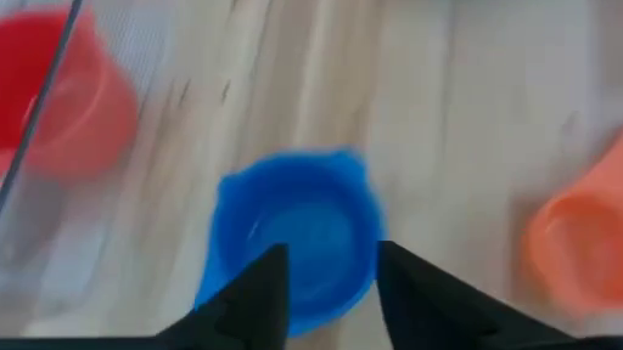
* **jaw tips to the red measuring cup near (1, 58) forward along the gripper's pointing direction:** 12.4 centimeters
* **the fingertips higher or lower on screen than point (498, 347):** higher
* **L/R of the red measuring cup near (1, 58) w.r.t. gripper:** left
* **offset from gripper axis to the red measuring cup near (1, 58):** left: 16.8 centimeters, then up: 5.1 centimeters
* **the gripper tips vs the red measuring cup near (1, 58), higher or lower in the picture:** lower
